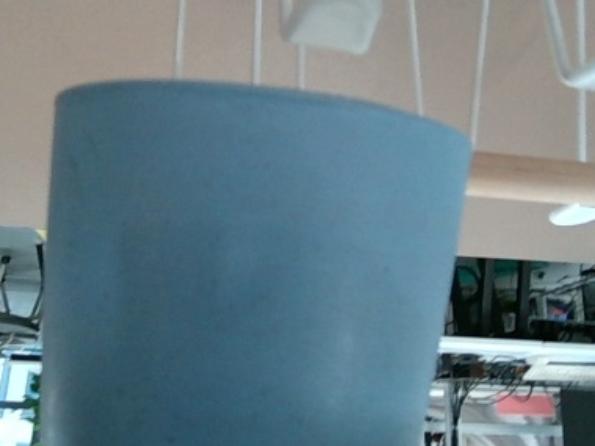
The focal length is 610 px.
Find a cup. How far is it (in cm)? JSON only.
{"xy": [249, 345], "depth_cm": 9.0}
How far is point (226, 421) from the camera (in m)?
0.09
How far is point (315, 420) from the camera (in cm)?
9.4
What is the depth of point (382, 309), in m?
0.10
